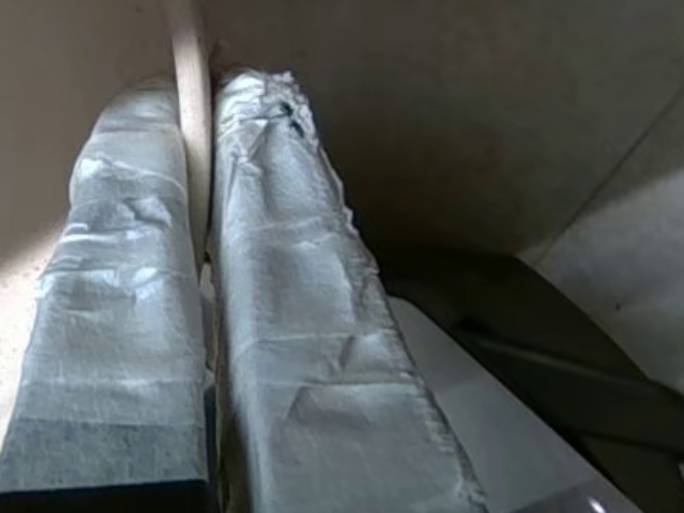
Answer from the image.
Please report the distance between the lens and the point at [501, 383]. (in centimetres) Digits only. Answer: 51.6
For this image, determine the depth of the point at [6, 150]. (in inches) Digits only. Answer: 6.2
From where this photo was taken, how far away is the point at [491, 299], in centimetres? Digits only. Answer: 57.5
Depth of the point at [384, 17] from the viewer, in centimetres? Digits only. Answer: 69.3
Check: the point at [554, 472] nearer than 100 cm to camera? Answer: yes
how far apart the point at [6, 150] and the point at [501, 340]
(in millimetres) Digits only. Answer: 398
